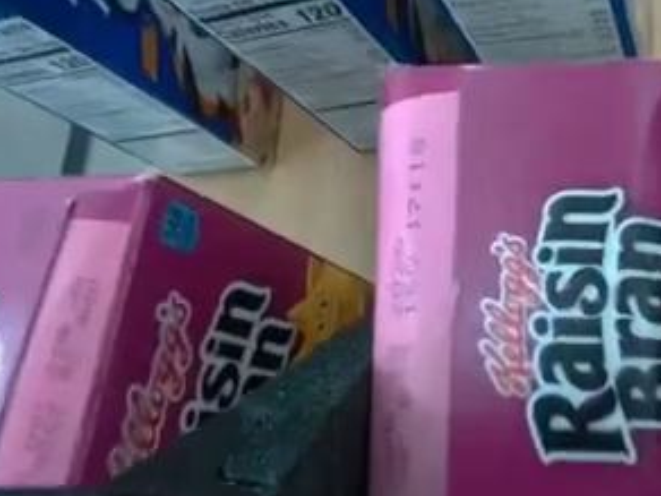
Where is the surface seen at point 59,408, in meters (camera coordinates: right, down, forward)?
(-0.037, 0.023, 0.113)

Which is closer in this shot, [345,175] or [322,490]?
[322,490]

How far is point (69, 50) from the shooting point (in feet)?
0.637

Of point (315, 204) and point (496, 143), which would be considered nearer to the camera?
point (496, 143)

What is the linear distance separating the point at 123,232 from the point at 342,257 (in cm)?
12.9

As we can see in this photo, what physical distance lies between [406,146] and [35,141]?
1952mm

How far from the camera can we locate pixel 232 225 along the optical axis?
0.136 m

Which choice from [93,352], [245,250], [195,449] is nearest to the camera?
[195,449]

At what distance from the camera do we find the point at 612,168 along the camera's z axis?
0.080 meters

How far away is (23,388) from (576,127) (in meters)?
0.086

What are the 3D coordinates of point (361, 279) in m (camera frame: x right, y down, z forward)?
(0.008, 0.008, 0.180)

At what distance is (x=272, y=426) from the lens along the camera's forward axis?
0.071 metres

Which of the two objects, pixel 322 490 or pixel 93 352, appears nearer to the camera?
pixel 322 490

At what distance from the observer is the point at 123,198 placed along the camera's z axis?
121 mm

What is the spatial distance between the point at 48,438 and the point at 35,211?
0.118 ft

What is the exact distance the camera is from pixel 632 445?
0.074 meters

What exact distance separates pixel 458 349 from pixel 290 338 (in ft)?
0.253

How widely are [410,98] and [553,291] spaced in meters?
0.030

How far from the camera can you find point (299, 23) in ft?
0.559

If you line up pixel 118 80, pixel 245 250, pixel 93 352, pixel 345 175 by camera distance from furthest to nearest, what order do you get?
pixel 345 175 → pixel 118 80 → pixel 245 250 → pixel 93 352

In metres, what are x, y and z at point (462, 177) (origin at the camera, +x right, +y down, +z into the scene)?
(0.016, -0.008, 0.086)

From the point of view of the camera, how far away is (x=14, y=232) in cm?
12.6

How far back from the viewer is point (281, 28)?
173mm
